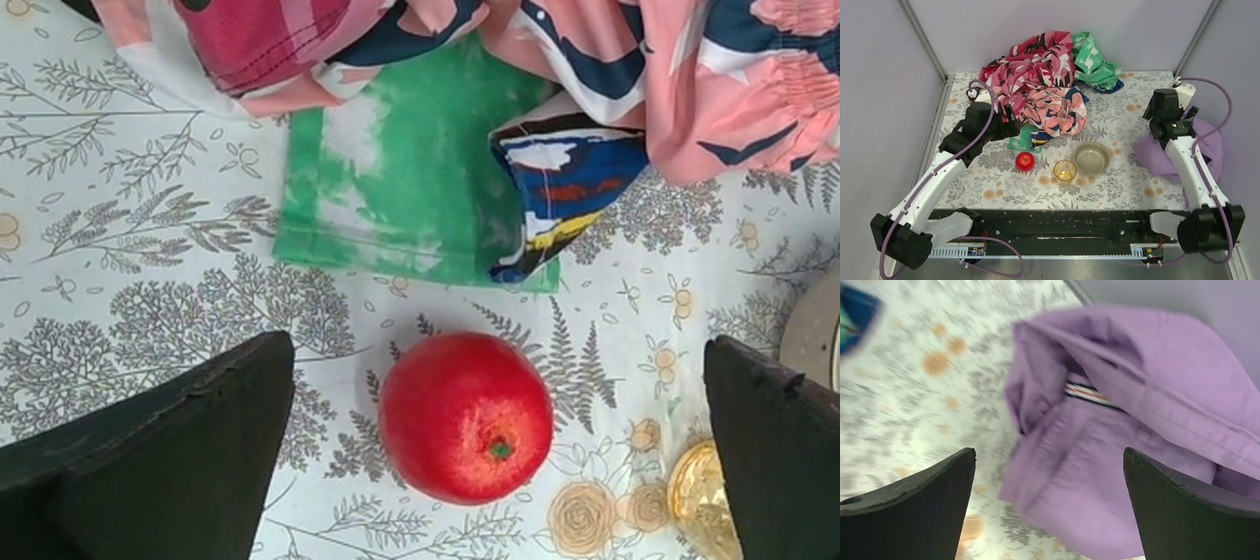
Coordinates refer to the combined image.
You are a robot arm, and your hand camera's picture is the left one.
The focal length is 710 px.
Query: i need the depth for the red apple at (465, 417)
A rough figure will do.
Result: About 30 centimeters
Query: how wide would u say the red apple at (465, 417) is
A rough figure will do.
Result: About 8 centimeters
